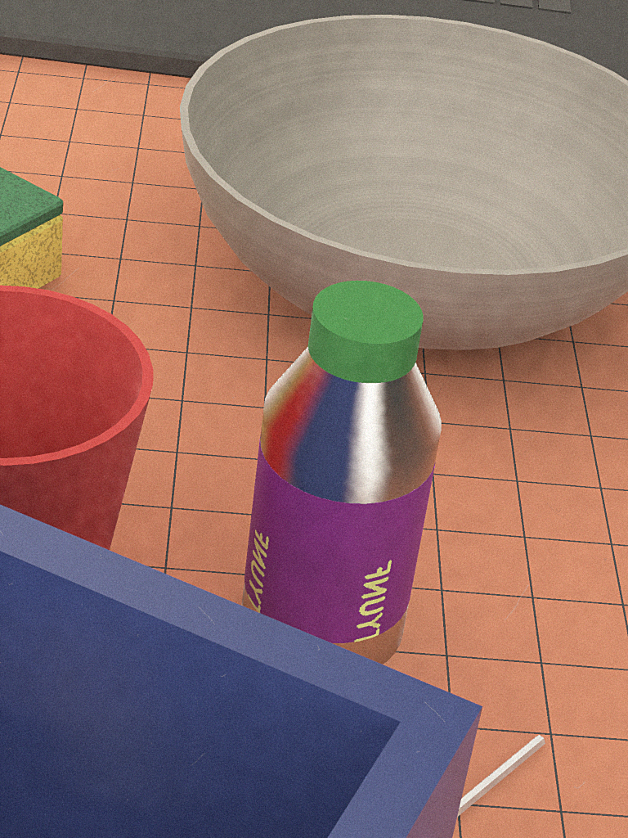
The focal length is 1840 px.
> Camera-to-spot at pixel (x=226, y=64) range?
72 cm
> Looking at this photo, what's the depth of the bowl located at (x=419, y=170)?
77 cm
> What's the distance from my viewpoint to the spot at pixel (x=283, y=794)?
40 cm
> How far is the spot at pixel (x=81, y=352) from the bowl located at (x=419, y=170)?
26 cm
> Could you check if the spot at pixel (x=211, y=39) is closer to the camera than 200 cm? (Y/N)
Y
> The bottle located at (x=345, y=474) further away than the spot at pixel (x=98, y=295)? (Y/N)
N
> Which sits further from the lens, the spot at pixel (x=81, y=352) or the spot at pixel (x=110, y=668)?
the spot at pixel (x=81, y=352)
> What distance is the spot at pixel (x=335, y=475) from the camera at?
50 cm
